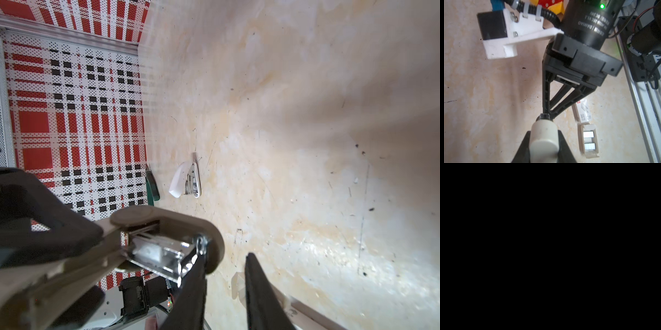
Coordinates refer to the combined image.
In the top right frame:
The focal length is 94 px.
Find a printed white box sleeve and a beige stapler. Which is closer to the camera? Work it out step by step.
Printed white box sleeve: at (583, 111), depth ≈ 22.6 cm
Beige stapler: at (543, 143), depth ≈ 6.2 cm
Depths: 6.2 < 22.6
Answer: beige stapler
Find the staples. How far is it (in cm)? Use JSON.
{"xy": [588, 146], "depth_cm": 22.1}
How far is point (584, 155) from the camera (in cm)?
22.2
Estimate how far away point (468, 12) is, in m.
0.293
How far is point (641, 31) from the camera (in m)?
0.240
